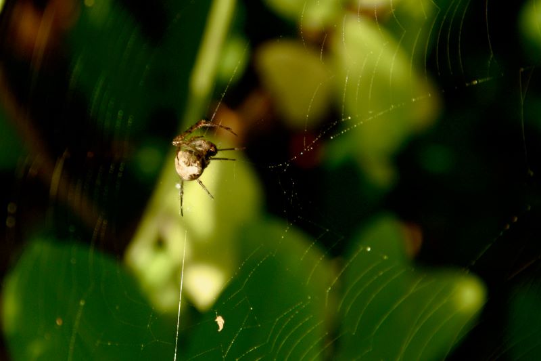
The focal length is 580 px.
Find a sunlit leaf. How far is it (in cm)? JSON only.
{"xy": [402, 301], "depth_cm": 9.1}
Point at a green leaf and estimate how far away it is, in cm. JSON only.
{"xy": [295, 82], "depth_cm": 10.2}
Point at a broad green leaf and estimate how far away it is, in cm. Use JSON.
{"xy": [376, 98], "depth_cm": 9.8}
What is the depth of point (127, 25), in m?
0.11
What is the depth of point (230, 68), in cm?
10.6
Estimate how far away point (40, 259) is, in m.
0.10
